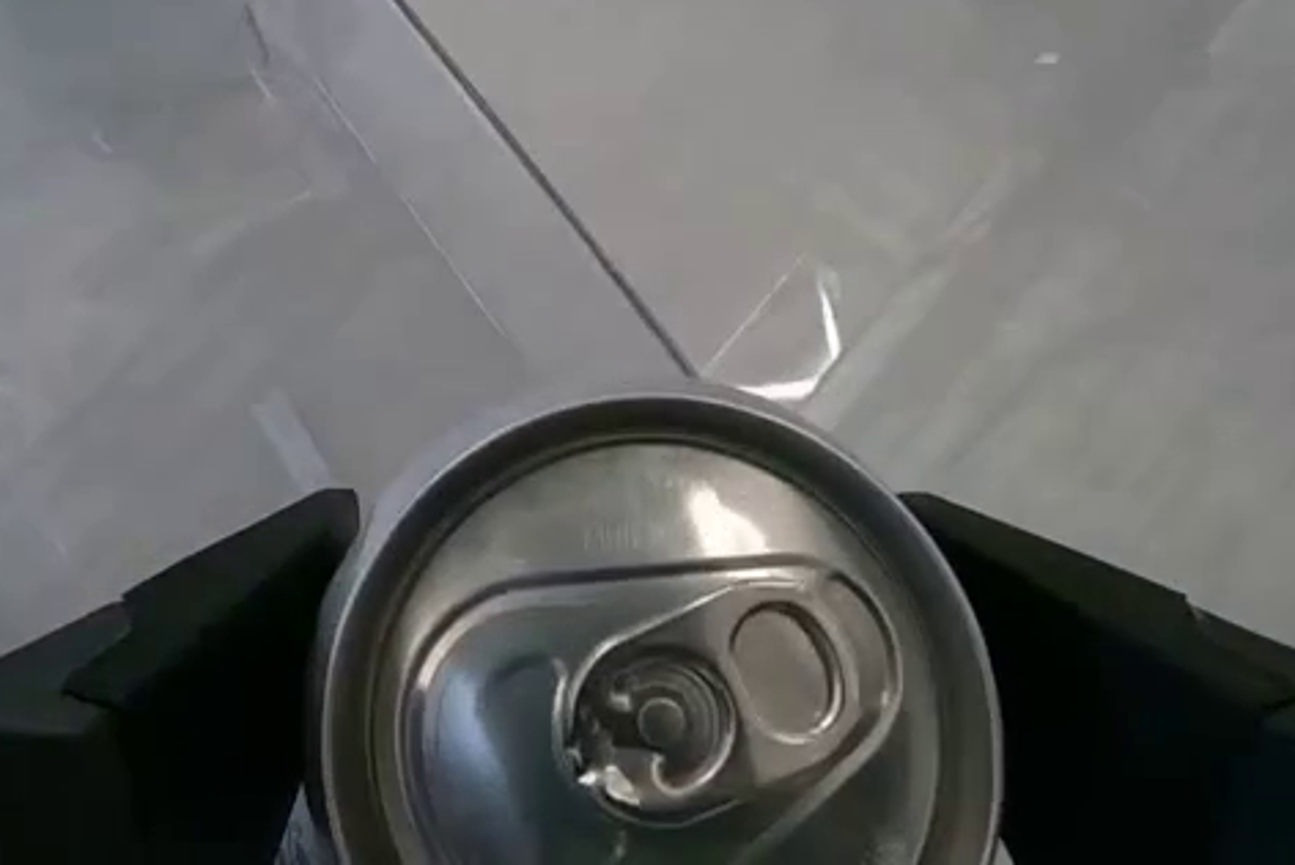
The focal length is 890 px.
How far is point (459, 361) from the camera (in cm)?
24.4
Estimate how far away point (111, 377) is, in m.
0.24
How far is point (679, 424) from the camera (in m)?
0.09
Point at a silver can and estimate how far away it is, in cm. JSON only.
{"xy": [651, 671], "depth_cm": 7.5}
